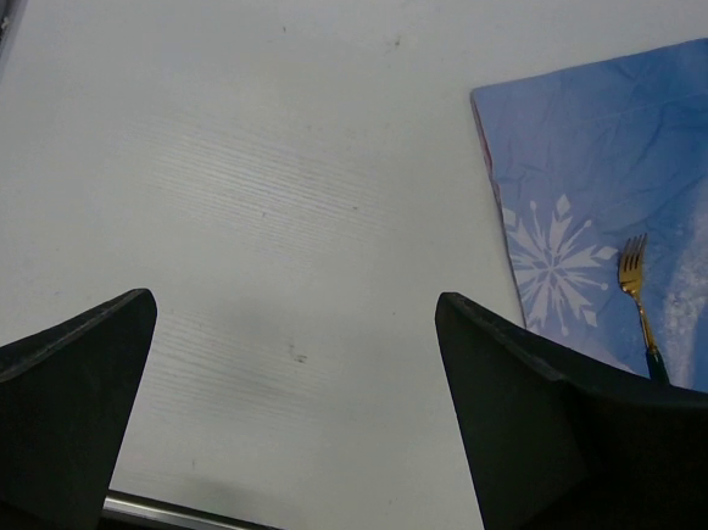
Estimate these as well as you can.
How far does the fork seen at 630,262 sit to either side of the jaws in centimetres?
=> 28.4 to the right
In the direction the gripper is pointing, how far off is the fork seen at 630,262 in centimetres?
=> 17.2
